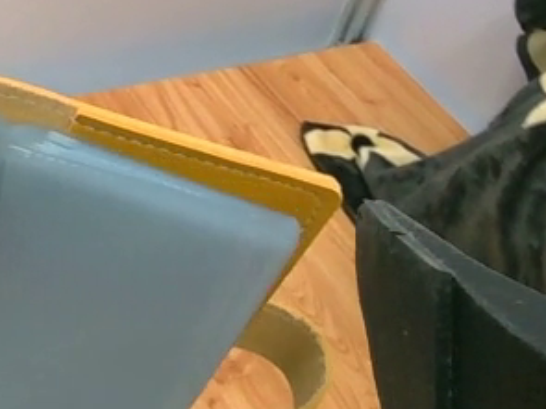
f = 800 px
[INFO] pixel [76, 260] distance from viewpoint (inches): 5.9
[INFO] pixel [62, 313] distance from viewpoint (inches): 6.2
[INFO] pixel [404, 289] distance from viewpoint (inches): 4.8
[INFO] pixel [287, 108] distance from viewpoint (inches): 33.5
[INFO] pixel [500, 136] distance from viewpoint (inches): 26.0
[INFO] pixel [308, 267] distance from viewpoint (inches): 27.9
